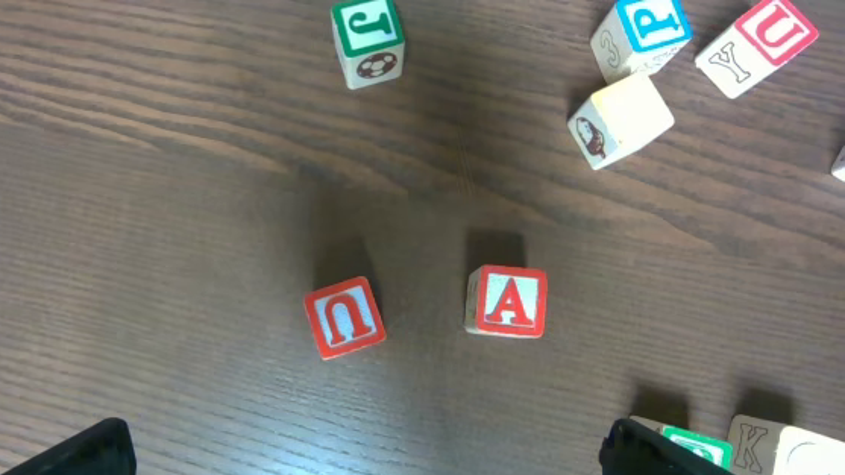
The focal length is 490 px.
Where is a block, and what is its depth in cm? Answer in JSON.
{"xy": [367, 31], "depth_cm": 23.6}
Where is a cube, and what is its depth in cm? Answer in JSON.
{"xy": [624, 116], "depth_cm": 22.7}
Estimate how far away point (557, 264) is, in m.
0.250
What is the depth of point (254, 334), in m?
0.248
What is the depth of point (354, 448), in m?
0.239
